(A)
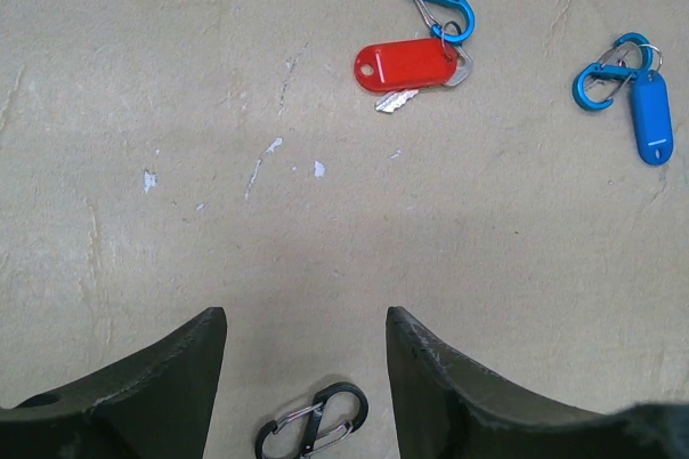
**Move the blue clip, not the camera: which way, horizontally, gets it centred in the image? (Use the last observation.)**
Left.

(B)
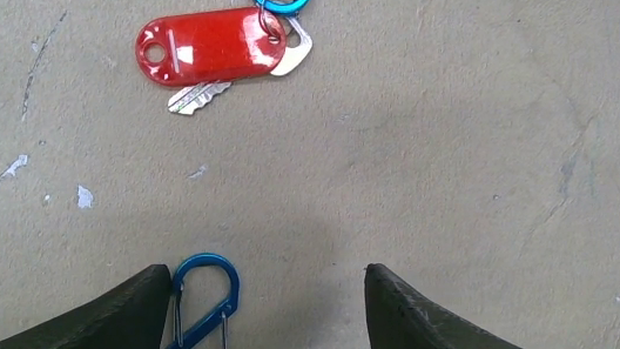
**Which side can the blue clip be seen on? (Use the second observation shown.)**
Left.

